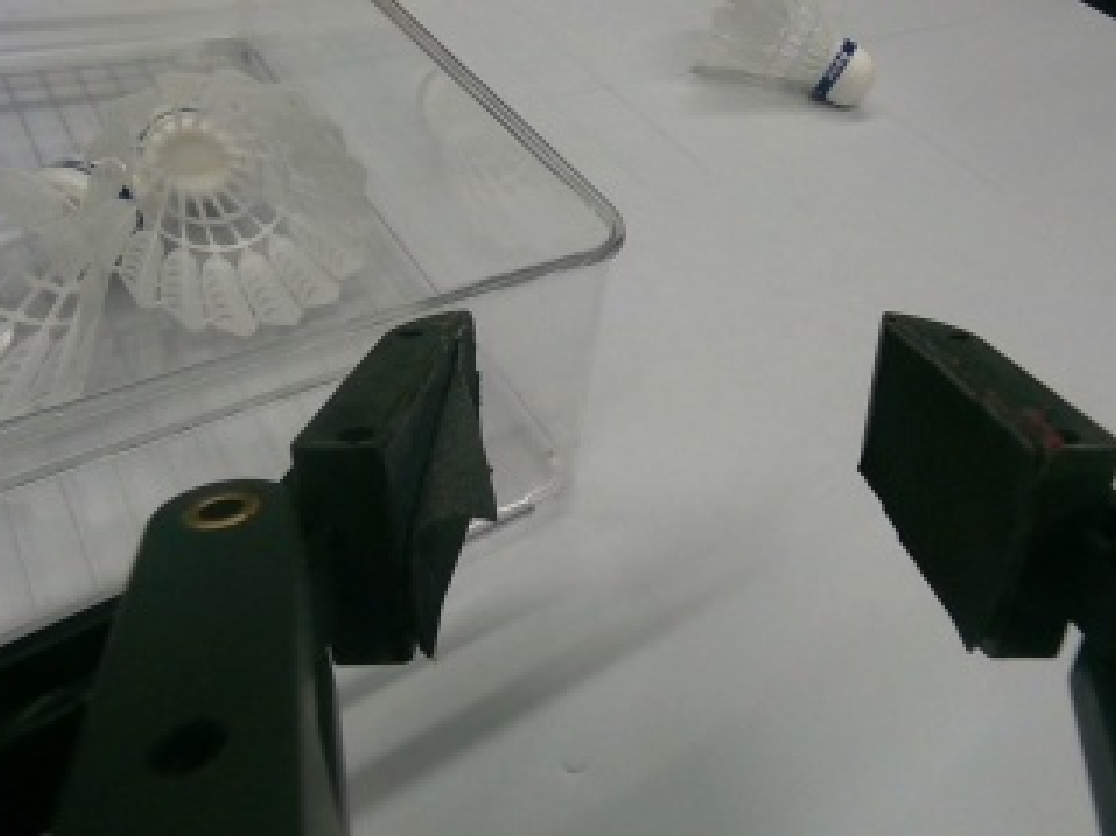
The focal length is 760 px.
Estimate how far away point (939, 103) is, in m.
0.383
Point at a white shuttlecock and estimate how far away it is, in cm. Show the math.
Position in the image: (243, 253)
Edge pixels: (206, 76), (266, 324)
Size in pixels = √((266 - 206)² + (324 - 76)²) = 255 px
Real size ≈ 7.4 cm
Depth = focal length × real size / size in pixels = 760 × 7.4 / 255 = 22.1 cm
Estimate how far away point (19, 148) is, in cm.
24.1
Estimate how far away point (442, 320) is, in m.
0.108
